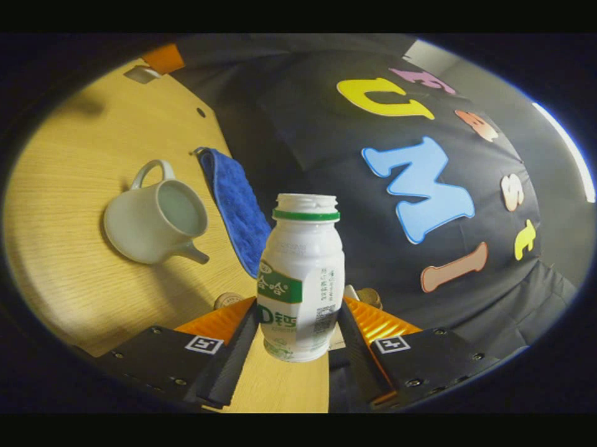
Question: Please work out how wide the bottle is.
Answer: 5.1 centimetres

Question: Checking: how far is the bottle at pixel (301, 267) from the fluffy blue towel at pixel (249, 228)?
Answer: 33.9 centimetres

